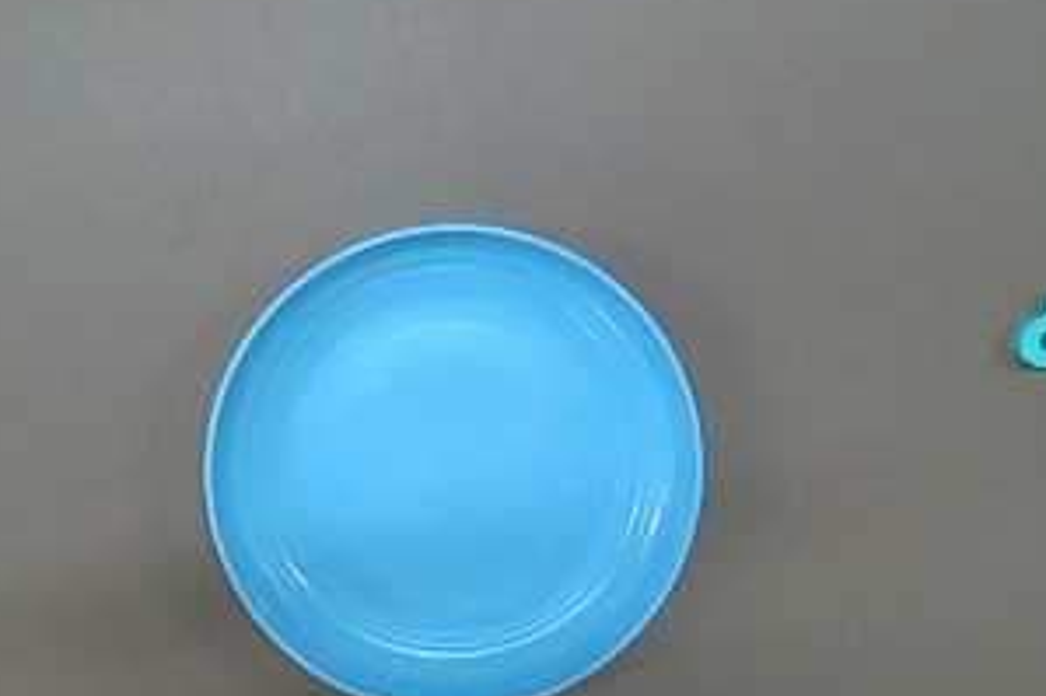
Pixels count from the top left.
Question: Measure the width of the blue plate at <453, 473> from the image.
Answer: 19.7 cm.

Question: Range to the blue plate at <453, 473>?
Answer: 55.7 cm.

